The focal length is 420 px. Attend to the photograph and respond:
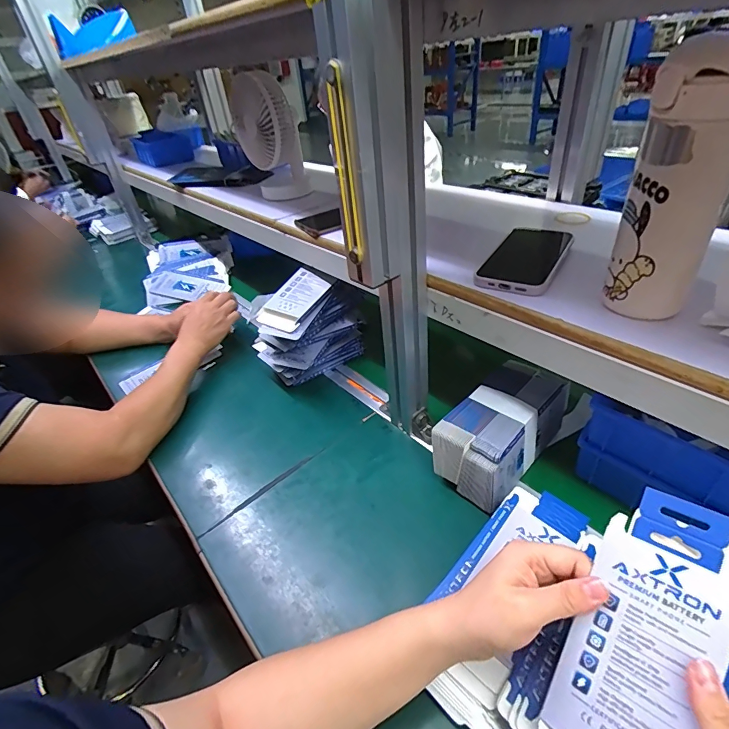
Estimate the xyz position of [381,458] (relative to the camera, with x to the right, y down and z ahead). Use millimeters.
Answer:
(24, 128, 567)

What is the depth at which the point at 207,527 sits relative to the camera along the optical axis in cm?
51.4

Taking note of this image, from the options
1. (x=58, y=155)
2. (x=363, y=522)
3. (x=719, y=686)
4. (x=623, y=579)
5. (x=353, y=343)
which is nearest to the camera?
(x=719, y=686)

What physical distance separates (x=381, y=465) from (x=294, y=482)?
0.118 m

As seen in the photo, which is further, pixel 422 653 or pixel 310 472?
pixel 310 472

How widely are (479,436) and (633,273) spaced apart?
21.8cm

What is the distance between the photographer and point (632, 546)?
0.283 meters

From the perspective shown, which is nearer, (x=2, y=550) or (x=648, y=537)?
(x=648, y=537)

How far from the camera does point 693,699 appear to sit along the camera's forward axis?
0.237 m

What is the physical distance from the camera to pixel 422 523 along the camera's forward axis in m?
0.487

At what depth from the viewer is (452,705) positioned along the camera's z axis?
13.16 inches

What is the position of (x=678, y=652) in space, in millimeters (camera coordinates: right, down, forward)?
(192, 176, 254)

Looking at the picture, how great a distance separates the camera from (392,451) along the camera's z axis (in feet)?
1.880

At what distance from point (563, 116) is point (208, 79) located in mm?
1025

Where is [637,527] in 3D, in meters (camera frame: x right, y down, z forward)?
(0.187, 0.112, 0.285)

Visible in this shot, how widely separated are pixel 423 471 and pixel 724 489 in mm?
303

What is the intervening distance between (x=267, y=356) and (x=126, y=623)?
0.586m

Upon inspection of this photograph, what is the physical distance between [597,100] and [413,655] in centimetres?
66.9

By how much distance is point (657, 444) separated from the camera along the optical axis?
1.364ft

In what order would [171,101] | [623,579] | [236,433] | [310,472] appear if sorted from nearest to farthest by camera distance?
[623,579]
[310,472]
[236,433]
[171,101]

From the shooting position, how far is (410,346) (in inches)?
20.49

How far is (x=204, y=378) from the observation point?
0.783 meters
